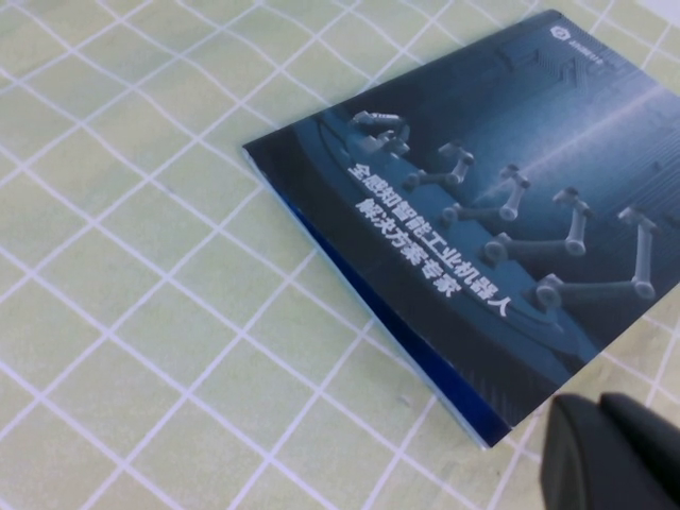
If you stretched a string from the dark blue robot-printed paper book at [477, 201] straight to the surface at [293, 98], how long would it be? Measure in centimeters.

roughly 13.2 cm

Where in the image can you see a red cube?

red cube not visible

